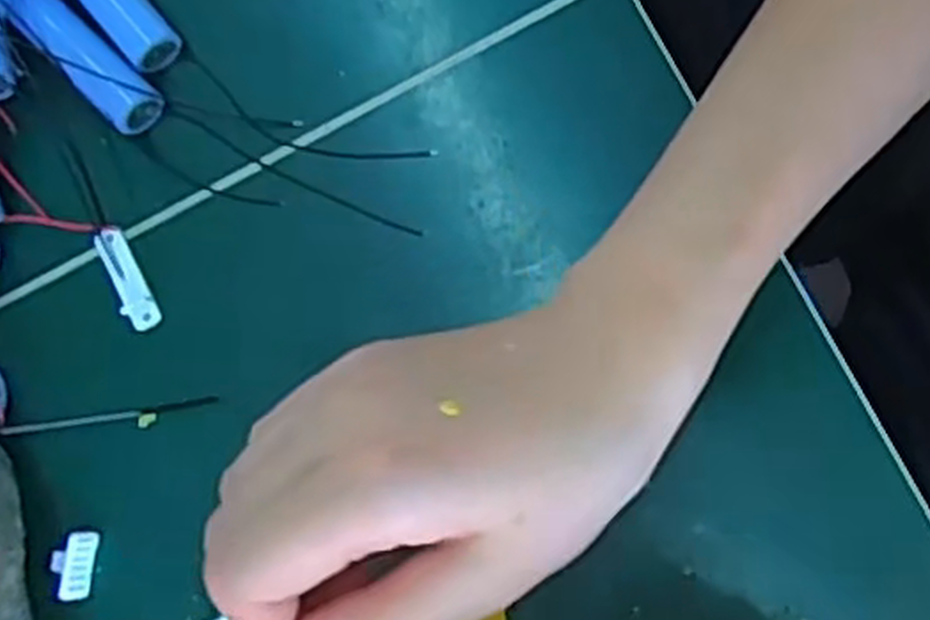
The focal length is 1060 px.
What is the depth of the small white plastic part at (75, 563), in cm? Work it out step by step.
Edge pixels: (79, 531), (66, 603)
Physical size ≈ 2.3 cm
Apparent size = √((79 − 66)² + (603 − 531)²) = 73 px
Distance from the camera = focal length × physical size / apparent size = 1060 × 2.3 / 73 = 33.4 cm
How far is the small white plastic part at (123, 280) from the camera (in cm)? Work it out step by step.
Edge pixels: (101, 229), (149, 331)
Physical size ≈ 3.8 cm
Apparent size = √((149 − 101)² + (331 − 229)²) = 113 px
Distance from the camera = focal length × physical size / apparent size = 1060 × 3.8 / 113 = 35.6 cm
